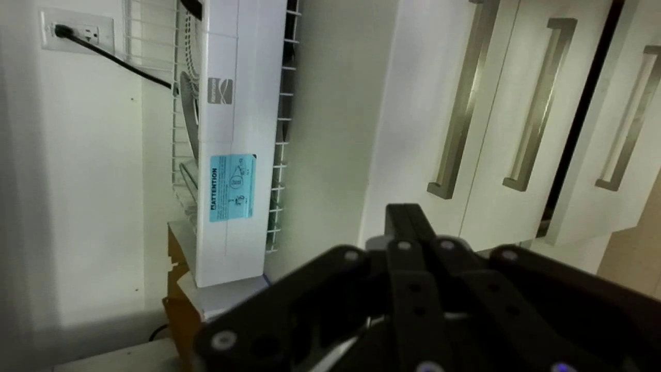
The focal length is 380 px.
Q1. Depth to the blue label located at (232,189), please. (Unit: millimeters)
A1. 524 millimeters.

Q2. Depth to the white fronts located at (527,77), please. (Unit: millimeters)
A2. 514 millimeters.

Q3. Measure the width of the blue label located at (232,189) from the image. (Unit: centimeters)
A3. 6.1 centimeters.

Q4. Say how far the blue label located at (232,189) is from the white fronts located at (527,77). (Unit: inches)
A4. 16.9 inches.

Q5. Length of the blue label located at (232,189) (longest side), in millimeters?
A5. 95 millimeters.

